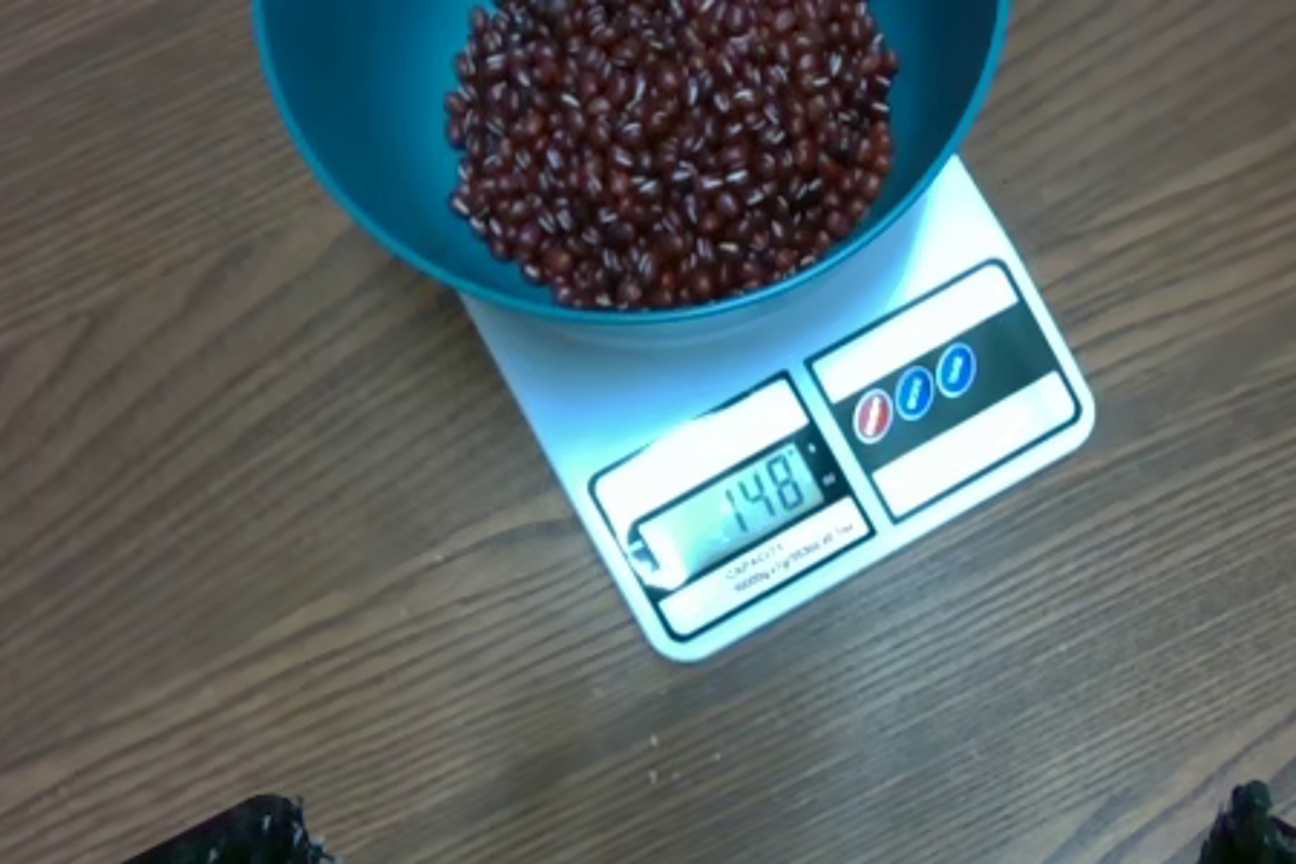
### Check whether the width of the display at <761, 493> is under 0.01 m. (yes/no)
no

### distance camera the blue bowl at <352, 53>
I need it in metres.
0.229 m

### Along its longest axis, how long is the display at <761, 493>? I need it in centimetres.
5.2 cm

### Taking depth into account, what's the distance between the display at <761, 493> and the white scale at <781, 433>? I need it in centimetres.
1.9 cm

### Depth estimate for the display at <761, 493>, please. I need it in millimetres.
277 mm

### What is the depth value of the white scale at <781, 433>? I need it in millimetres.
277 mm

